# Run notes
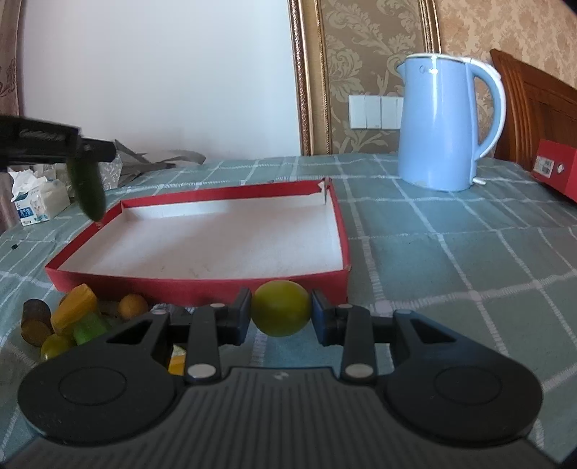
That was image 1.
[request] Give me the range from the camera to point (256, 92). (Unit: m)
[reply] 0.712 m from the camera.
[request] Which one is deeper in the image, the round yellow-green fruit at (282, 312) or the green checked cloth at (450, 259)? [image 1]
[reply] My answer is the green checked cloth.
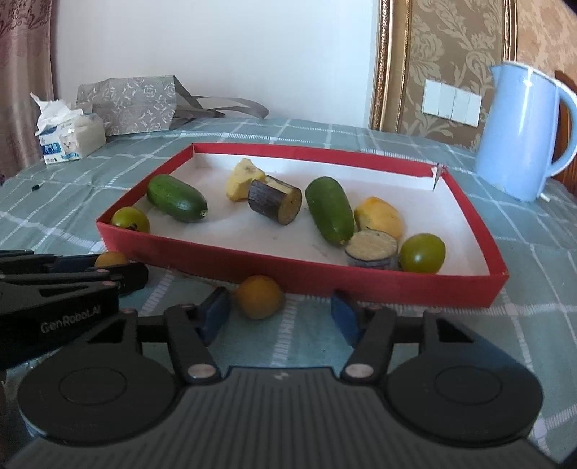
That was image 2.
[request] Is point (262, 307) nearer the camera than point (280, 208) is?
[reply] Yes
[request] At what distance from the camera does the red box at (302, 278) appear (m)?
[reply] Depth: 0.159 m.
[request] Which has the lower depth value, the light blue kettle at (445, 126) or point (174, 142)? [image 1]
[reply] It looks like the light blue kettle at (445, 126) is nearer.
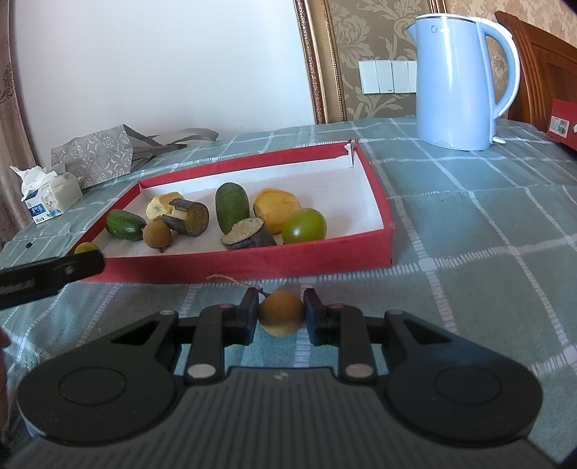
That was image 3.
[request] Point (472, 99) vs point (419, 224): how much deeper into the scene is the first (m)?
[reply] By about 0.093 m.
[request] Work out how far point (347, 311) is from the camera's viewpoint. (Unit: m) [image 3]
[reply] That's 0.090 m.
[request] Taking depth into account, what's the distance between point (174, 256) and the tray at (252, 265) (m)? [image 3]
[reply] Just about 0.059 m.
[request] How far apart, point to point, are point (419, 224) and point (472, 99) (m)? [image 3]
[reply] Around 0.285 m, point to point.
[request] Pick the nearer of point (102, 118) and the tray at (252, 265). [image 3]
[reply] The tray at (252, 265) is nearer the lens.
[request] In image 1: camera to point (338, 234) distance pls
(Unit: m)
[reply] I'd estimate 0.257 m.
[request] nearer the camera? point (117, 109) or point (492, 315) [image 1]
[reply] Point (492, 315) is in front.
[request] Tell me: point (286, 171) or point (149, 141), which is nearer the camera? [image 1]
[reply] Point (286, 171) is in front.
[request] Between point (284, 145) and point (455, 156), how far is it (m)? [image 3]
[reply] 0.301 m
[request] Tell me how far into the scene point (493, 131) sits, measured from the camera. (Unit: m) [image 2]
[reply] 0.334 m from the camera.
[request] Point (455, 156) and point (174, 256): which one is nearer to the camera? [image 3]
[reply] Point (174, 256) is the nearer one.
